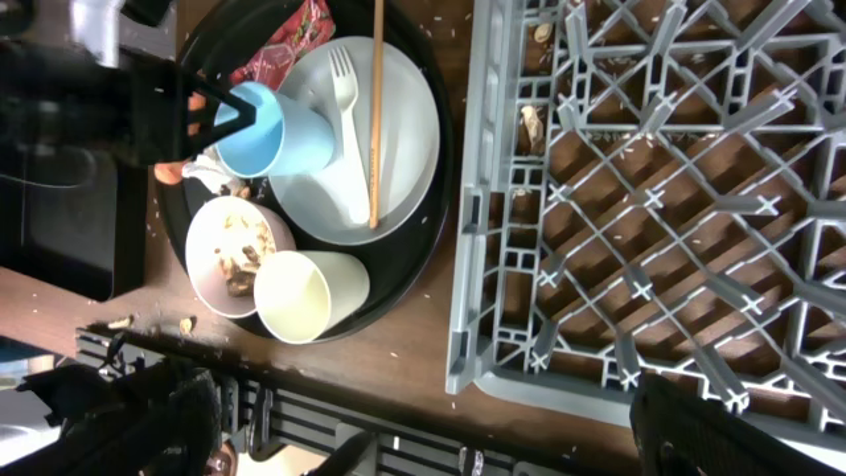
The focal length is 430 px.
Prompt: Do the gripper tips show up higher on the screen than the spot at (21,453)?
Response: Yes.

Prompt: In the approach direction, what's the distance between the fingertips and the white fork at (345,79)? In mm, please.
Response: 360 mm.

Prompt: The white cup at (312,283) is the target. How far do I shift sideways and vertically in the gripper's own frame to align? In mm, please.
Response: Left 93 mm, down 118 mm.

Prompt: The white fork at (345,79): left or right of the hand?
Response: Left.

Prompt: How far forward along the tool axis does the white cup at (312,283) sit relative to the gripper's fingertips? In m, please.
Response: 0.247 m.

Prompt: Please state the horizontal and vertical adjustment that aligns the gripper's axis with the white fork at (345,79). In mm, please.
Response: Left 73 mm, up 38 mm.

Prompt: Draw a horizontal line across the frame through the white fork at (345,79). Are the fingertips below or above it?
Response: Below.

